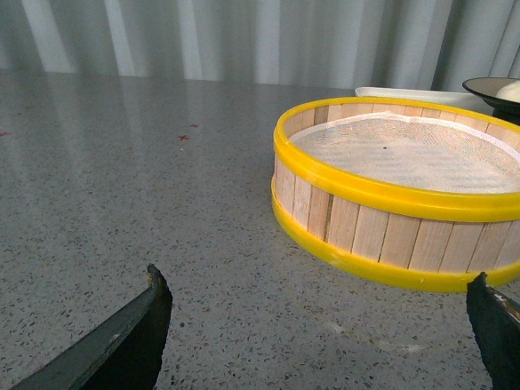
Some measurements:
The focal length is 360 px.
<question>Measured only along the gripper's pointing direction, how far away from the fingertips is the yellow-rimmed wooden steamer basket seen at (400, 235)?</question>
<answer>Around 93 millimetres to go.</answer>
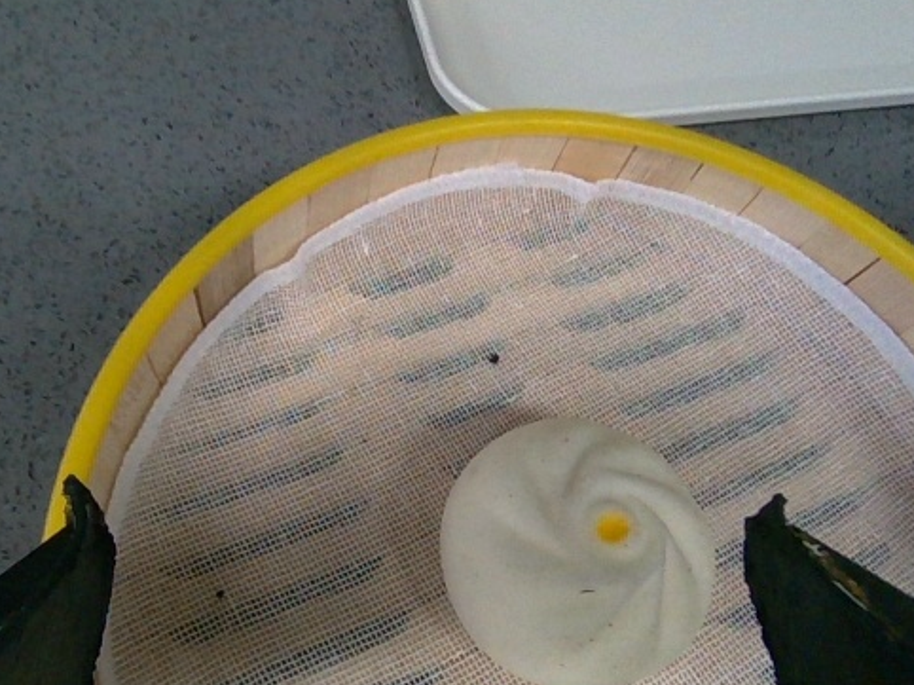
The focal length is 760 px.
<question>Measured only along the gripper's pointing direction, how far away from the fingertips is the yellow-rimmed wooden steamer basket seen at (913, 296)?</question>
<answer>Around 86 millimetres to go.</answer>
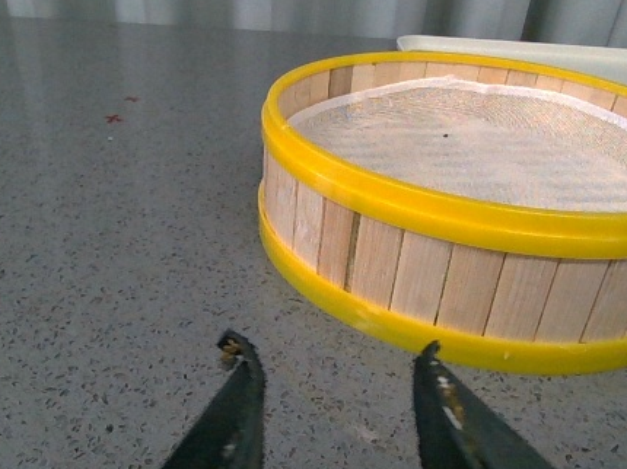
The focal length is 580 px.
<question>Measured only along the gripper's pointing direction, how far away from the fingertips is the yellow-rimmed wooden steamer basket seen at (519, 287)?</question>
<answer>Around 88 millimetres to go.</answer>
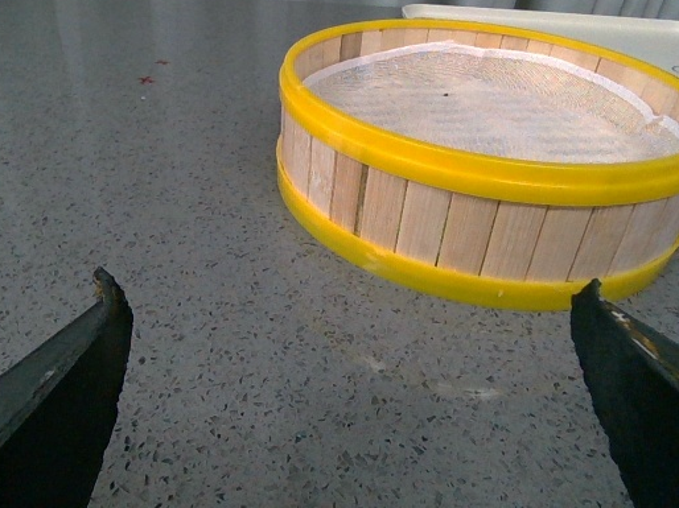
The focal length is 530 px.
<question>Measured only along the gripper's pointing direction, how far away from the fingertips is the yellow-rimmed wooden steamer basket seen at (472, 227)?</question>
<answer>Around 92 millimetres to go.</answer>
